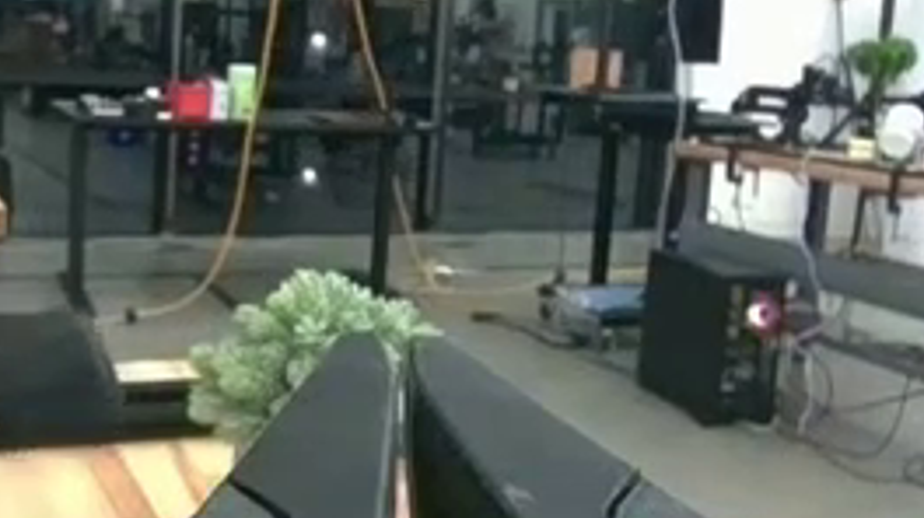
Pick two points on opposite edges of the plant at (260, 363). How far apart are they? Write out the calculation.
True span ≈ 11.7 cm
Edge pixels: (191, 401), (381, 297)
Span in pixels = √((381 − 191)² + (401 − 297)²) = 217 px
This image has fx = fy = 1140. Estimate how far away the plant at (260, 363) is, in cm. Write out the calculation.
Depth = focal length × true span / span in pixels = 1140 × 11.7 / 217 = 61.5 cm
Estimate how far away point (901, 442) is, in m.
3.361
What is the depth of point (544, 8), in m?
5.411
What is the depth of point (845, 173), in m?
3.115
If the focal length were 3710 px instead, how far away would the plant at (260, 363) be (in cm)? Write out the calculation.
Depth = focal length × true span / span in pixels = 3710 × 11.7 / 217 = 200.0 cm
